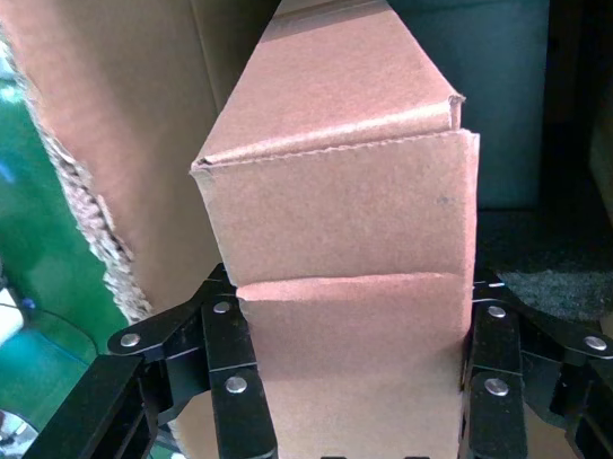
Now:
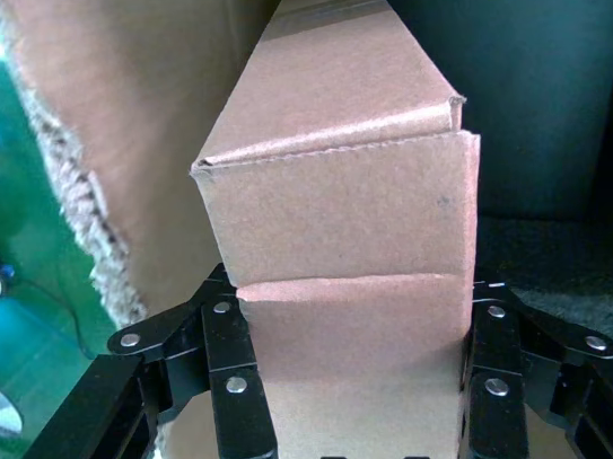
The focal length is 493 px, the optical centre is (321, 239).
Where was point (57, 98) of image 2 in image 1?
[69, 140]
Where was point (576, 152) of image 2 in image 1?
[521, 149]
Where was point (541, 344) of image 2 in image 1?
on the gripper
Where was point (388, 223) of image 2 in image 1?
moved
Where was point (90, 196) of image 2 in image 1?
[100, 215]
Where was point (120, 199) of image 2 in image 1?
[124, 216]
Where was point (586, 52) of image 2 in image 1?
[516, 62]
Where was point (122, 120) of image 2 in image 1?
[121, 152]
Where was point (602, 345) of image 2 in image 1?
on the gripper
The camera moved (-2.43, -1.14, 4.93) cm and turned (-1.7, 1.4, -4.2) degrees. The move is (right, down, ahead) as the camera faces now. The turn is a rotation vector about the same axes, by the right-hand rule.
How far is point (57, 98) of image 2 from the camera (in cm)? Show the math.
Match in image 1: (69, 140)
Lens distortion: small
Without the rotation = (69, 140) rotated by (1.7, -1.4, 4.2) degrees = (60, 104)
Shift in y = 104 - 98 = 6 px, too small to triangulate
Depth by eye: about 18.3 cm
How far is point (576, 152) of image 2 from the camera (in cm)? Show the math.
Match in image 1: (521, 149)
Lens distortion: small
Without the rotation = (521, 149) rotated by (1.7, -1.4, 4.2) degrees = (515, 149)
Shift in x = 515 - 576 = -61 px
Pixels from centre = 515 - 321 = 194 px
Depth = (focal length * move right - pixels from centre * move ahead) / shift = (493 * (-2.43) - 194 * 4.93) / (-61) = (-1197.99 - 956.42) / (-61) = -2154.41 / (-61) = 35.3 cm
